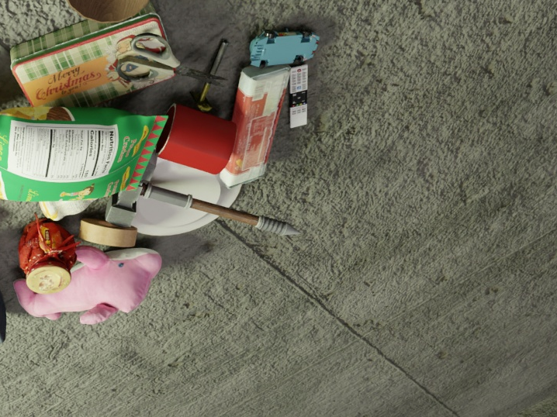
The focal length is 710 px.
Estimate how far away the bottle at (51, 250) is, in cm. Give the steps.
Edge pixels: (46, 218), (46, 294)
Actual size across the line of sight ≈ 12.2 cm
Size in pixels = 294 - 218 = 76 px
Distance = focal length · actual size / size in pixels = 710 · 12.2 / 76 = 114.0 cm
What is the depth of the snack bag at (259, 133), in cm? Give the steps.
Edge pixels: (266, 67), (243, 183)
Actual size across the line of sight ≈ 18.5 cm
Size in pixels = √((266 - 243)² + (183 - 67)²) = 118 px
Distance = focal length · actual size / size in pixels = 710 · 18.5 / 118 = 111.3 cm
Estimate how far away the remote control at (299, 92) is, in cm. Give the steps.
Edge pixels: (298, 65), (298, 127)
Actual size across the line of sight ≈ 9.7 cm
Size in pixels = 127 - 65 = 62 px
Distance = focal length · actual size / size in pixels = 710 · 9.7 / 62 = 111.1 cm
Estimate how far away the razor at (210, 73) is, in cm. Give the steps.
Edge pixels: (221, 39), (204, 112)
Actual size across the line of sight ≈ 10.9 cm
Size in pixels = √((221 - 204)² + (112 - 39)²) = 75 px
Distance = focal length · actual size / size in pixels = 710 · 10.9 / 75 = 103.2 cm
